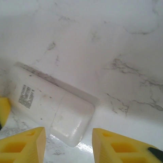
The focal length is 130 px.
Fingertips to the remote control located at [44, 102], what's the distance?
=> ~0.07 meters
